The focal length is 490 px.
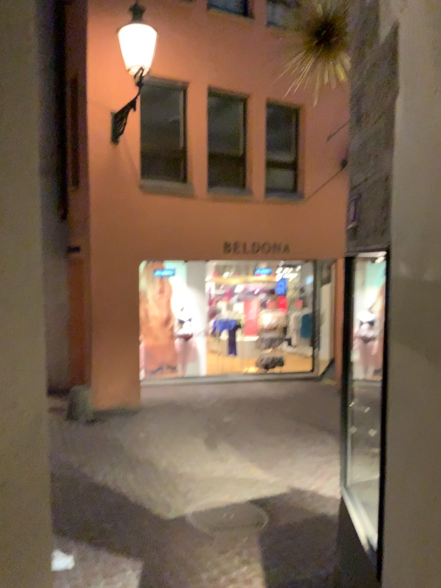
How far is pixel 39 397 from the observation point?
169 cm

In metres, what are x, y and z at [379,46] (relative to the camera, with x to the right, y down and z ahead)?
(0.70, -1.06, 2.15)

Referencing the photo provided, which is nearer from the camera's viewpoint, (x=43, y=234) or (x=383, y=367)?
(x=43, y=234)

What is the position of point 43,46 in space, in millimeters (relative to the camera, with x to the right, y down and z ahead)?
(-617, -847, 1718)

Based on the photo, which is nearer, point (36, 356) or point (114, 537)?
point (36, 356)

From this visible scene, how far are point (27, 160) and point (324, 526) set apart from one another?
371 cm

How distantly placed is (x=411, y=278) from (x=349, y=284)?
3.52ft

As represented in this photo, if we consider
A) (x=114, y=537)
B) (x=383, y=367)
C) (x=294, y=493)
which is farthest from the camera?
(x=294, y=493)

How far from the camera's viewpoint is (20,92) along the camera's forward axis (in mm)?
1562

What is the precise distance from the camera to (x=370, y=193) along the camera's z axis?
2.45 meters

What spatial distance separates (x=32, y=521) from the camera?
1.66 meters

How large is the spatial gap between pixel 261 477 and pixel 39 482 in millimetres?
3608

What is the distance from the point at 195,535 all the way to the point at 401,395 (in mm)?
2648

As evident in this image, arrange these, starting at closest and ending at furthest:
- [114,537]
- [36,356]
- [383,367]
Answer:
1. [36,356]
2. [383,367]
3. [114,537]

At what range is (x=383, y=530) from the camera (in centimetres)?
192

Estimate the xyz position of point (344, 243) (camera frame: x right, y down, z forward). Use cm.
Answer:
(69, -24, 271)

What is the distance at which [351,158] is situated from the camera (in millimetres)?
2611

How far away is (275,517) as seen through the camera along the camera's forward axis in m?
4.18

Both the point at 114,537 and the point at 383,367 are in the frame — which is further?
the point at 114,537

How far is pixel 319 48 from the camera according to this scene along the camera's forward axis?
154 inches

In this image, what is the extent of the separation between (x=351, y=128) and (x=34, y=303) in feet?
6.04

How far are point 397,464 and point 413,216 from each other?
0.92 m

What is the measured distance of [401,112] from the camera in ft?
5.72
